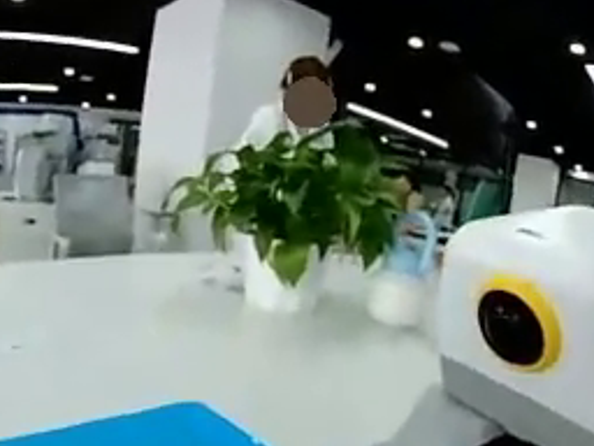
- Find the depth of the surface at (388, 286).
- The surface at (388, 286) sits about 33.5 in away.
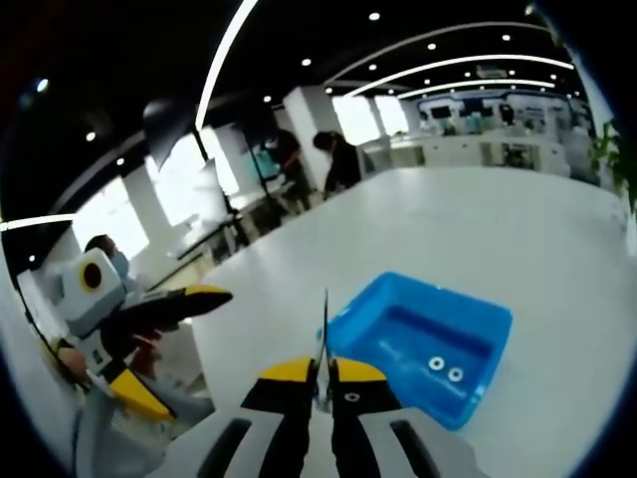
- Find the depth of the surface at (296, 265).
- The surface at (296, 265) sits about 18.9 in away.
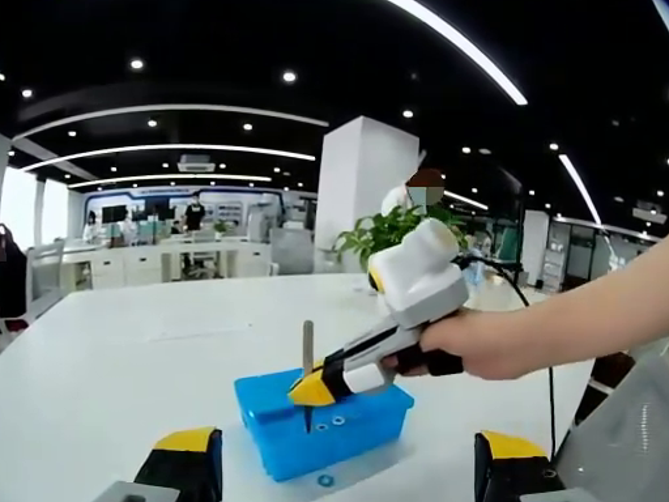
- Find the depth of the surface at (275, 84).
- The surface at (275, 84) sits about 105.8 in away.
